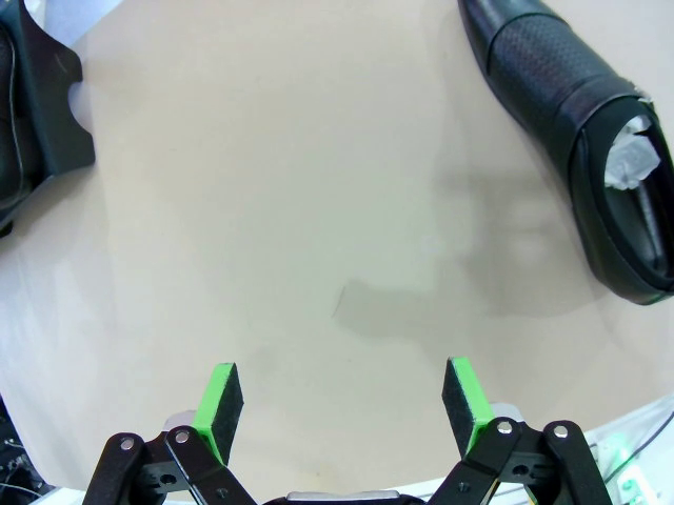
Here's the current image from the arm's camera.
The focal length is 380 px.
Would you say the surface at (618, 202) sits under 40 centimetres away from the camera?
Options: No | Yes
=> Yes
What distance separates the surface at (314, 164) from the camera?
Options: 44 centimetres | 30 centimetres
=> 30 centimetres
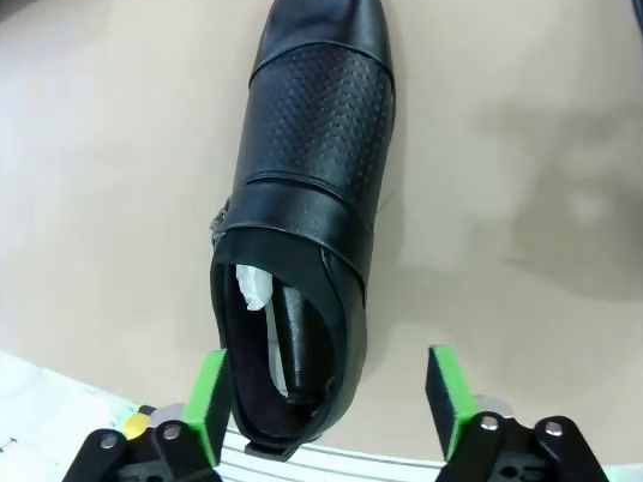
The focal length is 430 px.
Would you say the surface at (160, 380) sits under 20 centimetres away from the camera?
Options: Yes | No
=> No
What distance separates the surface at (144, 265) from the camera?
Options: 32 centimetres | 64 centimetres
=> 32 centimetres
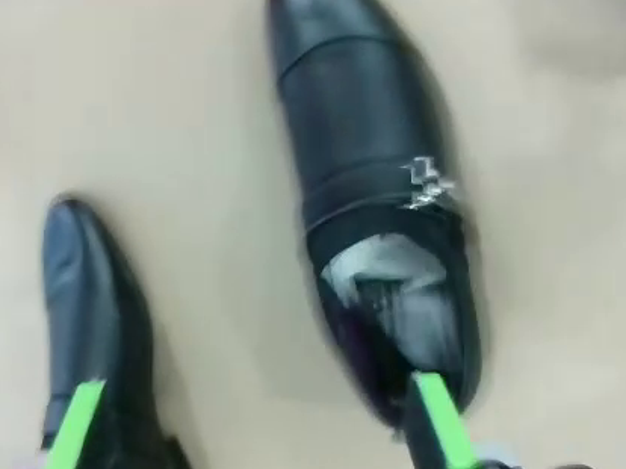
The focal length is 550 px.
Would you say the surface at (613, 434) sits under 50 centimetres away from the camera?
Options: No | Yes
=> Yes
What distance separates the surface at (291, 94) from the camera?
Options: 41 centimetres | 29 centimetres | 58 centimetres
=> 29 centimetres
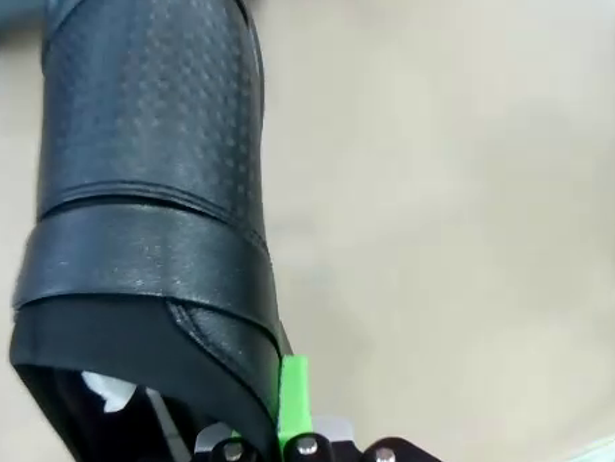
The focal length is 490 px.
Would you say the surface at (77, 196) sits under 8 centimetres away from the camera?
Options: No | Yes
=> No
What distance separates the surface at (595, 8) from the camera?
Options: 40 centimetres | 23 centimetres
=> 40 centimetres
